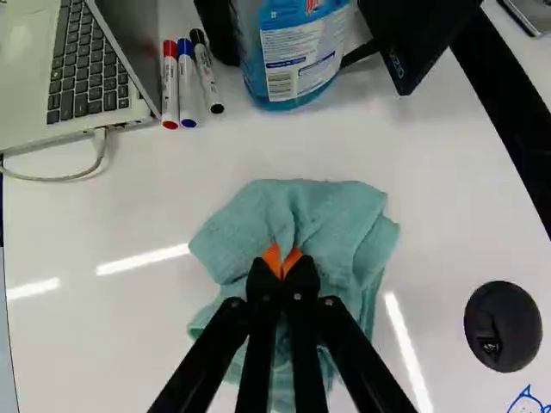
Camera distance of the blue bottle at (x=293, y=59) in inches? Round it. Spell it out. Seven inches.
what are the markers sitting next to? The markers are lying next to the laptop.
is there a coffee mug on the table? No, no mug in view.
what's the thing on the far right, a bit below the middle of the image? It's a round black disc set on the white tabletop.
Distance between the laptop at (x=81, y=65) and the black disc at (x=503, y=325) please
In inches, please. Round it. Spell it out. Twenty-two inches.
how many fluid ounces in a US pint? 16 US fluid ounces
